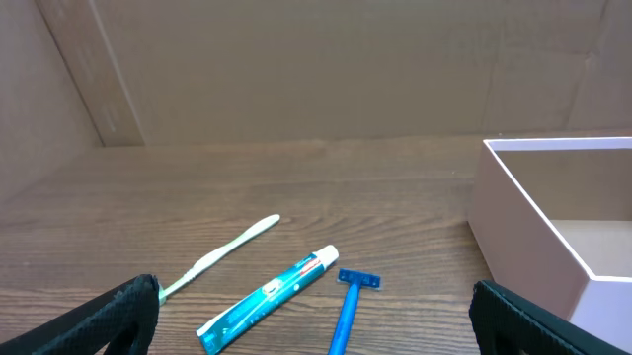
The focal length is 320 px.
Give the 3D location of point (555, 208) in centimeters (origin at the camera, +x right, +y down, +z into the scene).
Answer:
(26.7, 3.4, 35.6)

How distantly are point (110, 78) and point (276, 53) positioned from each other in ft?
1.063

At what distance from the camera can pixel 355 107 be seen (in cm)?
58.8

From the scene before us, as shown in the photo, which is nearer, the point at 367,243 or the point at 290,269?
the point at 290,269

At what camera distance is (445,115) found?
1.908 feet

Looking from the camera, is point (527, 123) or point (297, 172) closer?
point (297, 172)

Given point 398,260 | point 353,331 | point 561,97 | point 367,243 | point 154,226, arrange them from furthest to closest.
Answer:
point 561,97
point 154,226
point 367,243
point 398,260
point 353,331

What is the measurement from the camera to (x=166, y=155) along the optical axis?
24.25 inches

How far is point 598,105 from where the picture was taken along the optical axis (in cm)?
55.1

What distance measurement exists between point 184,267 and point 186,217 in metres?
0.098

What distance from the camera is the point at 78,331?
6.4 centimetres

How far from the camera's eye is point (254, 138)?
2.087 ft

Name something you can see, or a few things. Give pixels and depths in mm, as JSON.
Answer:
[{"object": "cardboard wall", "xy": [316, 69], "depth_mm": 556}]

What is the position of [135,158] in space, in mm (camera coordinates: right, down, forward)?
(-349, -39, 613)

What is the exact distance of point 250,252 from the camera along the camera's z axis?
0.359 m

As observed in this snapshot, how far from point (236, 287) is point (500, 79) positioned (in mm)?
529

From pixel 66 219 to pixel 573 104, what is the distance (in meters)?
0.829

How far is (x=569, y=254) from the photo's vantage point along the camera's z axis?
191 millimetres
